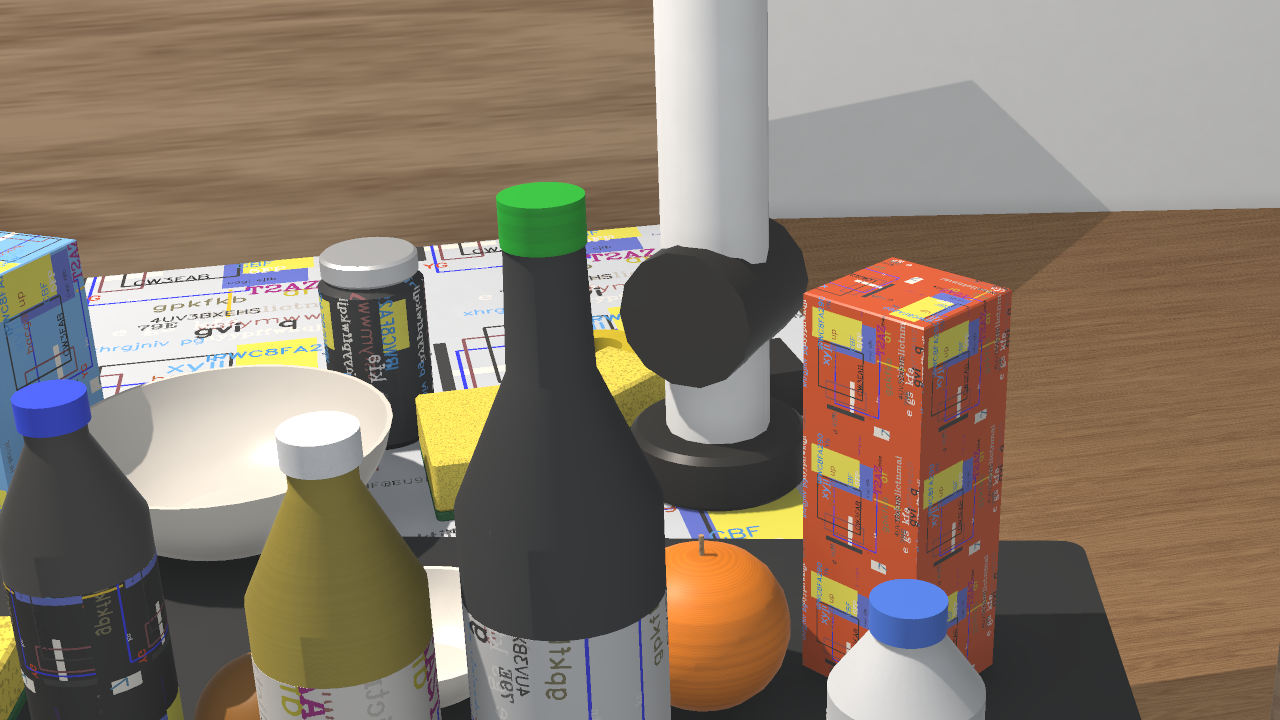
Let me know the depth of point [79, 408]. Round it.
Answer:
Its depth is about 70 cm.
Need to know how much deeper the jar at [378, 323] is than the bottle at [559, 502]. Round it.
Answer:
Estimated 47 cm.
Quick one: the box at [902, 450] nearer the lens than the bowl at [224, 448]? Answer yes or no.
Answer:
Yes.
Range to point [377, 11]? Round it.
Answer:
Somewhere near 139 cm.
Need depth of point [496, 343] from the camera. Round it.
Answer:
Somewhere near 126 cm.
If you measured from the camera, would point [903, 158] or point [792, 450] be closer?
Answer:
The nearer one is point [792, 450].
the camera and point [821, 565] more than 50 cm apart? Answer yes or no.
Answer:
Yes.
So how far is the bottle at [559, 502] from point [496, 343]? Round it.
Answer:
I get 68 cm.
